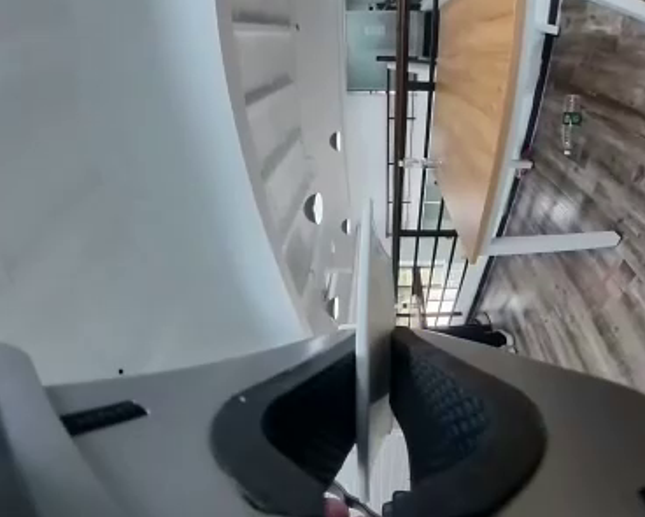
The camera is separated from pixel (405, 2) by 0.97 metres.
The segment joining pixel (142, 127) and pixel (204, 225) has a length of 0.99 metres.
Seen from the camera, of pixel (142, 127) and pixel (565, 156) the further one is pixel (142, 127).
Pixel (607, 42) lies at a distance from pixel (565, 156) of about 0.65 metres.
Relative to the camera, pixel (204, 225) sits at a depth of 2.46 metres.
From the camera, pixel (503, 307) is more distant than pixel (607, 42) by 1.50 metres.
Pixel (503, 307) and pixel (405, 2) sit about 2.40 metres from each other.
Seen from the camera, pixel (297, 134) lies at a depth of 5.96 metres.
